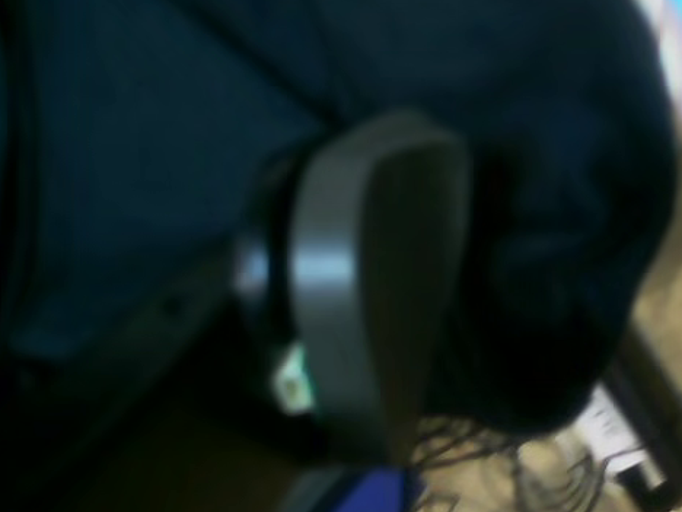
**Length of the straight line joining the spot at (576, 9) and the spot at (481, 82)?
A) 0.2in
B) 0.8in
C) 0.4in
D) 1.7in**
B

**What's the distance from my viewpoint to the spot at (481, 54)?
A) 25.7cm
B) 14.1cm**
B

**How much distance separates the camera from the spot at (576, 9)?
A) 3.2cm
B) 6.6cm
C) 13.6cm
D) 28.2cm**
C

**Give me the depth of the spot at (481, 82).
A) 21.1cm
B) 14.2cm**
B

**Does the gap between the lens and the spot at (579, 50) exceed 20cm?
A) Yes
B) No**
B

